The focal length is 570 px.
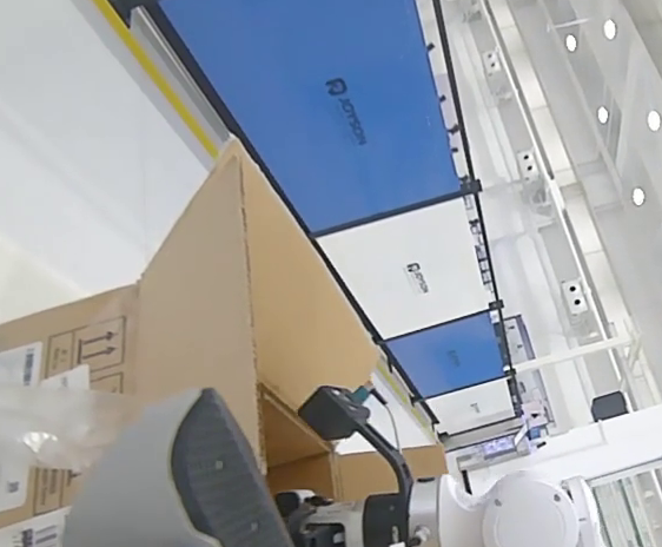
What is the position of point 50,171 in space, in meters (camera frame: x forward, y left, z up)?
(1.777, 0.699, 0.242)

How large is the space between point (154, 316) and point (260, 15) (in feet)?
7.967

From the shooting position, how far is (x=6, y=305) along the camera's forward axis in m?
0.519

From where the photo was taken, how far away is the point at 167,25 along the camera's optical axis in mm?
2593

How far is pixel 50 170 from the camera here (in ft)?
5.831

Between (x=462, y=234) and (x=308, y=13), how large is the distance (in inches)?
59.35

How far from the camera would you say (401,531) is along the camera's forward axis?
0.408 m

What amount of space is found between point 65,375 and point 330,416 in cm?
17.1

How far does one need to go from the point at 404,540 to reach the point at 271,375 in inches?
7.17

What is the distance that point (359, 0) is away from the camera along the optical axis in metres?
2.492

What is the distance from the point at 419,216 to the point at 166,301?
3.170 m

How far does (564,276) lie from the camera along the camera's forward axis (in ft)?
23.384

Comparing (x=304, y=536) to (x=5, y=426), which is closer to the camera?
(x=5, y=426)

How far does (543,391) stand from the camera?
6509 mm

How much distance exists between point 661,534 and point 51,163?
6831 millimetres

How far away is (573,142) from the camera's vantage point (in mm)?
7713

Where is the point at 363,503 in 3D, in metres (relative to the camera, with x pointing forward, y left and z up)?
(0.427, -0.019, -0.177)

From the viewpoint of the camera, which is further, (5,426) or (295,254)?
(295,254)

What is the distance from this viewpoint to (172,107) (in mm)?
2633

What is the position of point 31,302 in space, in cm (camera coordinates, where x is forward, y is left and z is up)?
(54.2, 23.7, -2.8)

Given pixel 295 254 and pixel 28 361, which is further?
pixel 295 254
